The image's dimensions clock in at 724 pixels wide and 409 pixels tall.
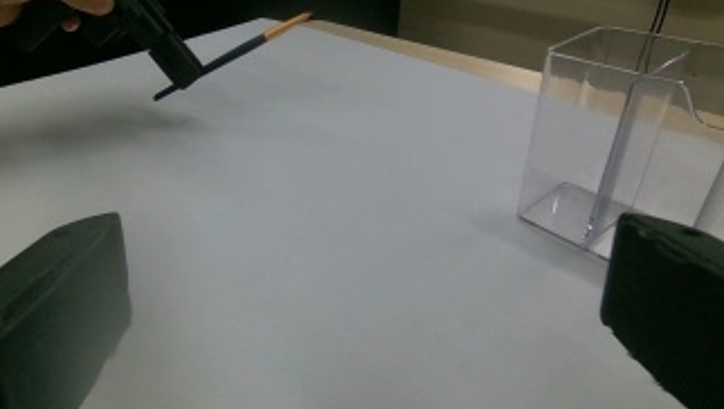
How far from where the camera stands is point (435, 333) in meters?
0.228

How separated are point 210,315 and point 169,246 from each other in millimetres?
66

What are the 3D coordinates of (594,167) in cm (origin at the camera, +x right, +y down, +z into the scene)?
(11.4, -1.8, 25.1)

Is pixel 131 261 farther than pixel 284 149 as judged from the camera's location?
No

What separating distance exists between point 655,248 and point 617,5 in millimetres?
1556

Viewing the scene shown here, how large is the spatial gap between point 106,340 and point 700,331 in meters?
0.089

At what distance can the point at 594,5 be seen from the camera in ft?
4.674

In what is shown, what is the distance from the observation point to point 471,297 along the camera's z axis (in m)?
0.247

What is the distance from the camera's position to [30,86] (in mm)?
501

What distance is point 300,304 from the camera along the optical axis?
0.242m

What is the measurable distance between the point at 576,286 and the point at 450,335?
74 millimetres

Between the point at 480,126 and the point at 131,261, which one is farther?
the point at 480,126

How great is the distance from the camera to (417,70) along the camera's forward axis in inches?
20.11

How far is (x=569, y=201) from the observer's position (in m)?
0.270

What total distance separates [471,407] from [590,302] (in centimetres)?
8.8

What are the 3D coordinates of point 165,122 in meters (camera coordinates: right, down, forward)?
(-0.175, -0.073, 0.419)

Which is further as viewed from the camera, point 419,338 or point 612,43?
point 612,43

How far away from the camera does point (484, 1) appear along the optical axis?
164.3cm

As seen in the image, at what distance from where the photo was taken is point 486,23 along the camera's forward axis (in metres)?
1.677

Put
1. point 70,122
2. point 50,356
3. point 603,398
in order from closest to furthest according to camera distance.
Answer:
point 50,356 → point 603,398 → point 70,122

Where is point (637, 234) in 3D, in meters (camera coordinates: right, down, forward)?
(0.045, 0.005, 0.084)

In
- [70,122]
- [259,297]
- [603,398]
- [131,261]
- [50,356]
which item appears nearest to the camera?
[50,356]

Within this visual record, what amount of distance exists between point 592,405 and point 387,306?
9.3 cm
